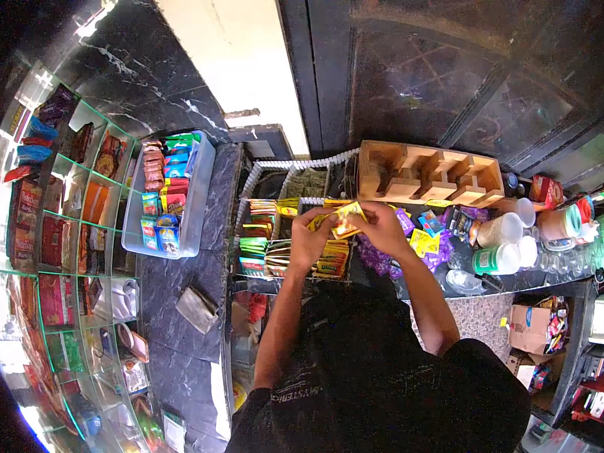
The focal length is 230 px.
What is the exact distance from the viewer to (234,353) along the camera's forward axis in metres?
1.103

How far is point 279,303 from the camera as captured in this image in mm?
415

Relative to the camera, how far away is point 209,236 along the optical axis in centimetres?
55.7

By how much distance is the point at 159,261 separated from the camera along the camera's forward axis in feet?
1.874

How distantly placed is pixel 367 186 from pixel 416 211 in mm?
182

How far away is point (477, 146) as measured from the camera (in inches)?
21.38

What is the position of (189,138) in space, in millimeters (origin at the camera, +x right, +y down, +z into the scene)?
(-305, -229, 532)

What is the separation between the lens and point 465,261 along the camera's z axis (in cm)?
62.9

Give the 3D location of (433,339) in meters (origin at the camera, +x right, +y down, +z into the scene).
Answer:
(0.256, 0.229, 0.366)

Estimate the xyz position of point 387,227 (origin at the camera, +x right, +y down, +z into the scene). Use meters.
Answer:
(0.155, 0.002, 0.401)

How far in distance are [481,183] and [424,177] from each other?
21.3 centimetres

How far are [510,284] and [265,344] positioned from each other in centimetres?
85.9

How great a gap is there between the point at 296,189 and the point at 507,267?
68.5 cm

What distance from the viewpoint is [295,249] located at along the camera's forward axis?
0.429 metres

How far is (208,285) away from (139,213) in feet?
1.032

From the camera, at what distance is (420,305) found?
1.273 feet

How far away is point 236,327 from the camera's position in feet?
3.722
